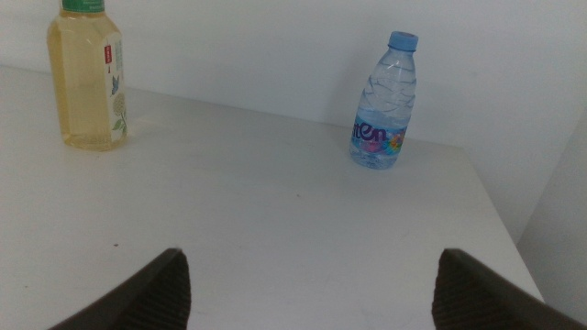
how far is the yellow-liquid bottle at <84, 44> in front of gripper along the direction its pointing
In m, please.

approx. 0.333 metres

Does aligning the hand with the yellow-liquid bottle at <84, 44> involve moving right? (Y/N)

N

